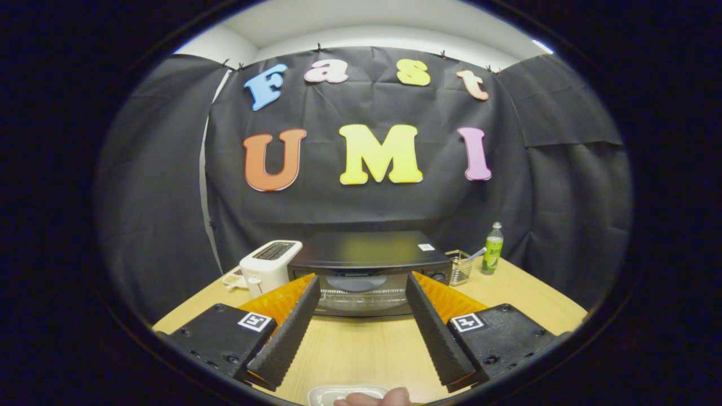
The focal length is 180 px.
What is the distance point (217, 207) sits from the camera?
0.651 metres

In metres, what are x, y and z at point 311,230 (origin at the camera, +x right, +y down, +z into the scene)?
(-0.216, 0.113, 0.684)

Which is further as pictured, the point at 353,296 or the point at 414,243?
the point at 414,243

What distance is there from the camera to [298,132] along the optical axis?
0.677 m

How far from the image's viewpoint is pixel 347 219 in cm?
69.4

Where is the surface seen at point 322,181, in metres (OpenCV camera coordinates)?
(-0.169, -0.107, 0.692)

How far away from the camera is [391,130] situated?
71.7 centimetres

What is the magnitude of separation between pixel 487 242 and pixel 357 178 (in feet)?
1.813

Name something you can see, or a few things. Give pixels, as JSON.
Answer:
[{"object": "tabletop", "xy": [361, 349]}]

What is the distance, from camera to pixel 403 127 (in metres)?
0.720

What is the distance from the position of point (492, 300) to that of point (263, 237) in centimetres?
86.6

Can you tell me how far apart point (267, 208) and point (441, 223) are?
731 mm

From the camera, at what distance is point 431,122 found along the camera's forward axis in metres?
0.728

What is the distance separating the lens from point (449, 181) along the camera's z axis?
71.4cm

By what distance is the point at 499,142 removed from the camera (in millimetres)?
711

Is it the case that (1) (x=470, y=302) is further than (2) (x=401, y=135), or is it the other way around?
(2) (x=401, y=135)

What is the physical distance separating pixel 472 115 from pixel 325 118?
0.746 m
